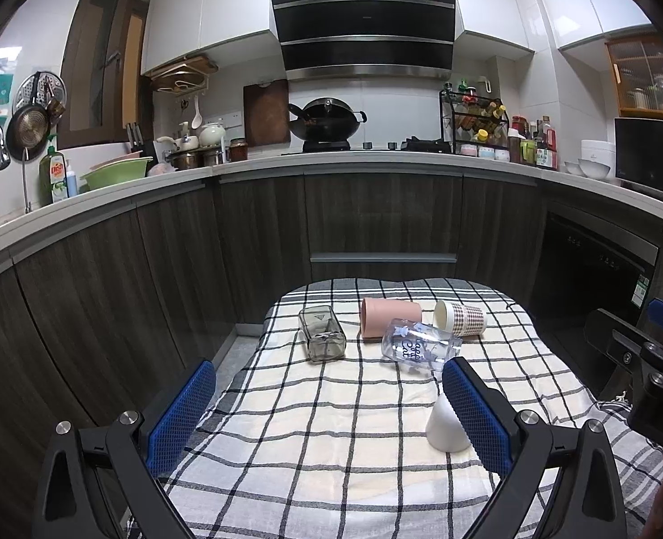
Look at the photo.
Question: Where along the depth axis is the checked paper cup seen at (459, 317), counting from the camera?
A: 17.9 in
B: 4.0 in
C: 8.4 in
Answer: A

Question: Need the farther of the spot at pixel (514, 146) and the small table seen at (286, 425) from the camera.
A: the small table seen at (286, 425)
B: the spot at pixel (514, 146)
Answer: B

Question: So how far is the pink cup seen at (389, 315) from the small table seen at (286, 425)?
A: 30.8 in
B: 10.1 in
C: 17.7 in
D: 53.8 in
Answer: B

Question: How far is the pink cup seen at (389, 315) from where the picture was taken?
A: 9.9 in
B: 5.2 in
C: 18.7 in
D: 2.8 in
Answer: C

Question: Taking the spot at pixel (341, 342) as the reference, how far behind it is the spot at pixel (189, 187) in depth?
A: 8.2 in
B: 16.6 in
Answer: B

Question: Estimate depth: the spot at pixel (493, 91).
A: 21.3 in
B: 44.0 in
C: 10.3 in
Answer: B

